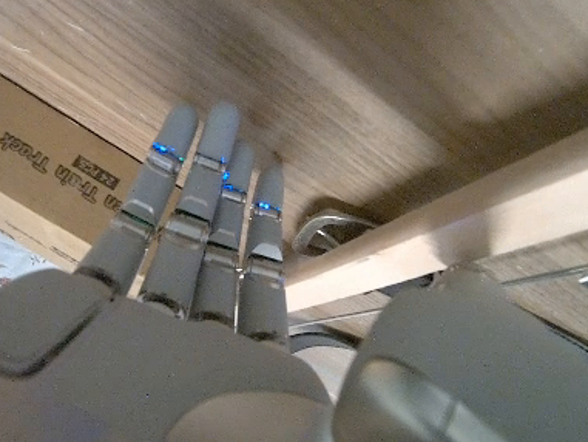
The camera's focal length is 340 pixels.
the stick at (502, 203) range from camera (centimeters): 12
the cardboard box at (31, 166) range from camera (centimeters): 20
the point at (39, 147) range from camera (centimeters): 20
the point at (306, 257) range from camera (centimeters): 23
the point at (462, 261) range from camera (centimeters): 15
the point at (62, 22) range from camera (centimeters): 16
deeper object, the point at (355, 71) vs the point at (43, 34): point at (43, 34)
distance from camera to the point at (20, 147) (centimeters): 20
